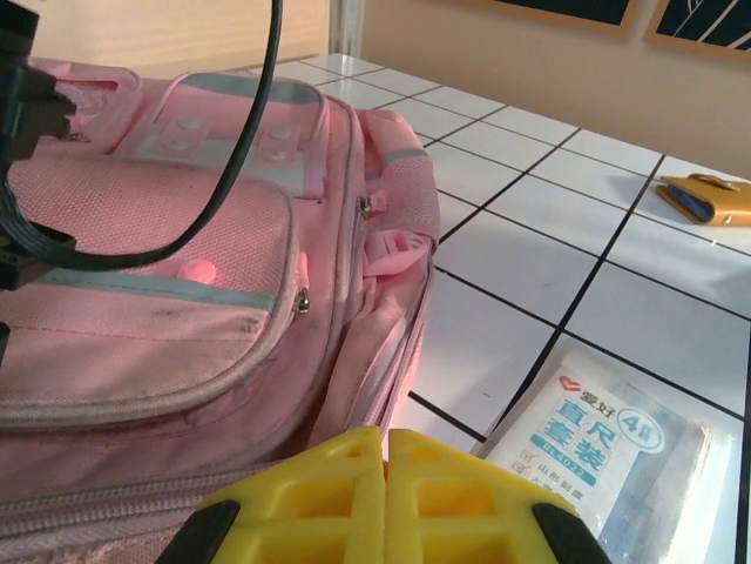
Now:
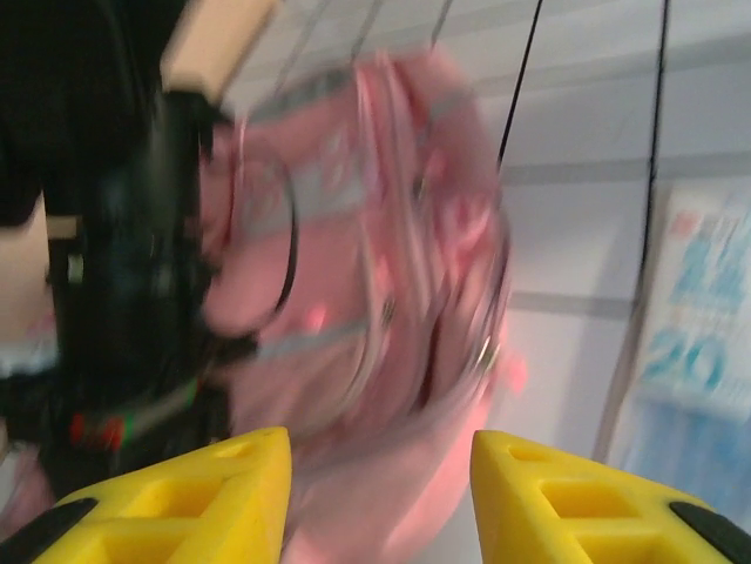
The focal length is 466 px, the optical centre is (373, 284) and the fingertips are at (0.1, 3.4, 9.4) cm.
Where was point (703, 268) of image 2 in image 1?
[573, 429]
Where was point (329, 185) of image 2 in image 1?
[265, 161]
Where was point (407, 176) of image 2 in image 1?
[353, 192]
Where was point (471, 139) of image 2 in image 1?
[423, 188]
